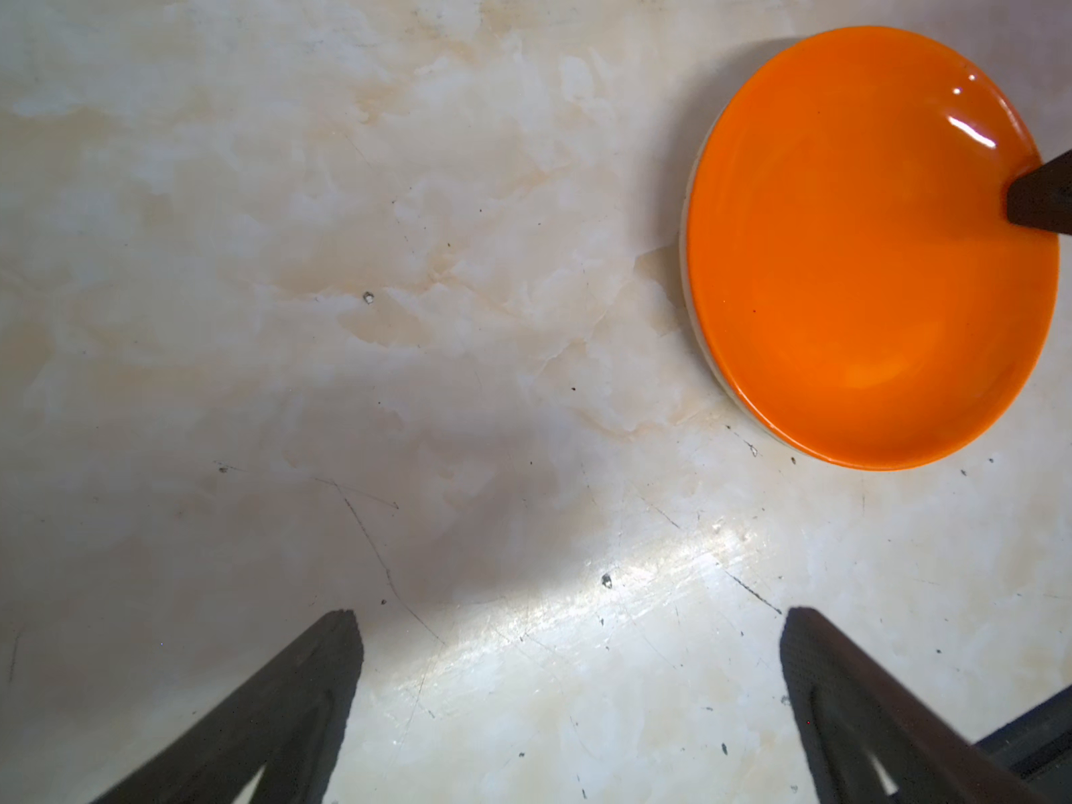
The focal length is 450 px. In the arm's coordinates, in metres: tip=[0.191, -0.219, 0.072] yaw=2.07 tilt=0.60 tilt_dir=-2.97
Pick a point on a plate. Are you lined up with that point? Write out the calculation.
Plate: pixel (870, 250)
Going straight down, the gripper lands at: (520, 559)
Offset right in the image ≈ 0.146 m
Offset up in the image ≈ 0.113 m
Image right, in the arm's axes = (cos(yaw), sin(yaw)) = (cos(2.07), sin(2.07)) = (-0.479, 0.878)
Image up, in the arm's axes = (-sin(yaw), cos(yaw)) = (-0.878, -0.479)
Move = offset right × image right + offset up × image up = 0.146 × (-0.479, 0.878) + 0.113 × (-0.878, -0.479) = (-0.169, 0.074) m
Target = tip + move = (0.191, -0.219) + (-0.169, 0.074) = (0.022, -0.145) m
Length of the move = √((-0.169)² + 0.074²) = 0.184 m
Lined up (within 0.02 m)? 0.184 ≥ 0.02, so no
